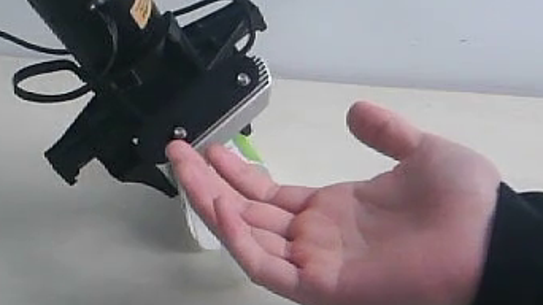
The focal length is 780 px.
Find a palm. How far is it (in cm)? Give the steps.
Pixel: (388, 248)
Endpoints: (197, 212), (489, 212)
Size in pixels = 489 - 197 = 292 px
Actual size ~ 13.3 cm
Depth = focal length * actual size / size in pixels = 780 * 13.3 / 292 = 35.5 cm
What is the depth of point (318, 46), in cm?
76.5
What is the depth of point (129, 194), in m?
0.62
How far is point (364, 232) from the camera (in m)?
0.35
